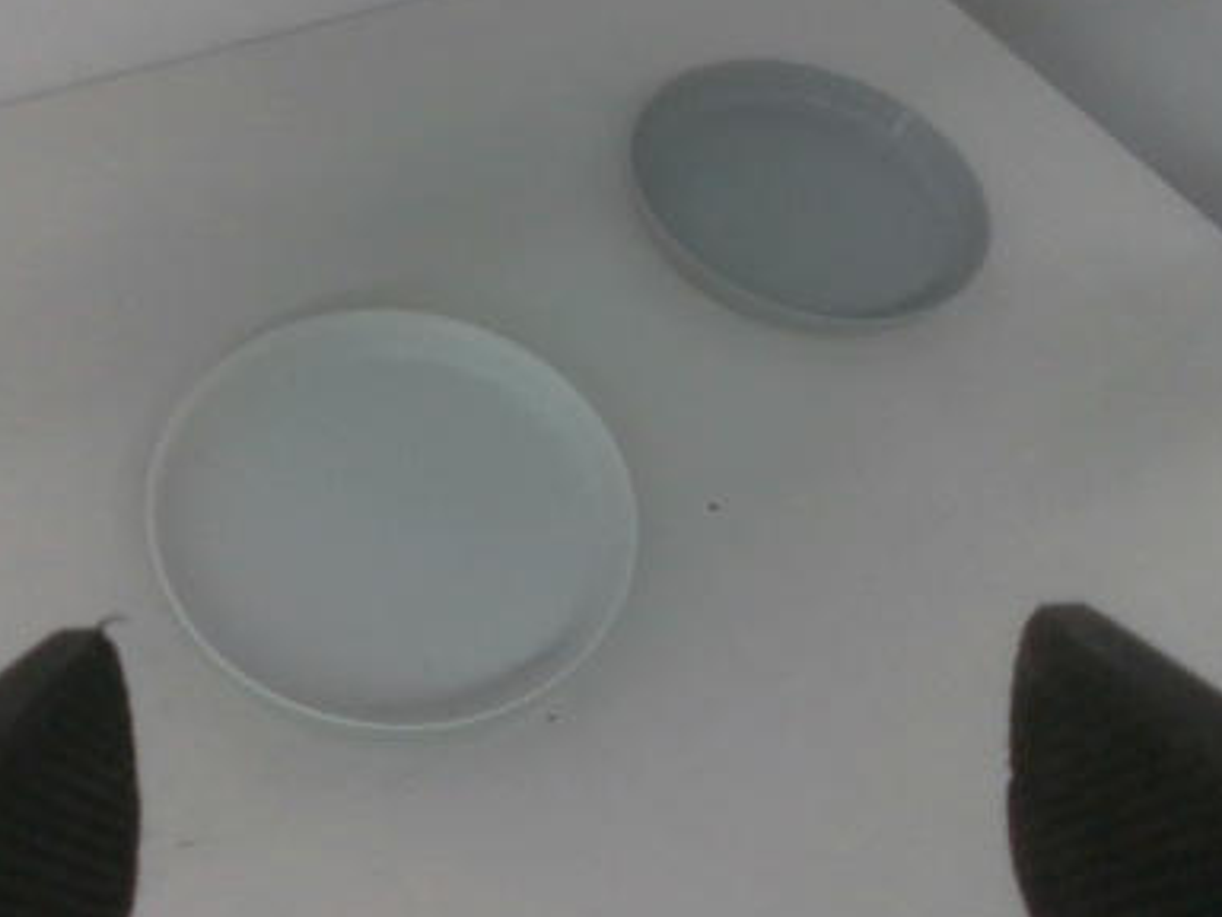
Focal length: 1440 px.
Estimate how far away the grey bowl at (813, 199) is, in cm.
73.2
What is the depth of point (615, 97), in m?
0.79
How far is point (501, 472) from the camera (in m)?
0.61
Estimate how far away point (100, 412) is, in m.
0.60
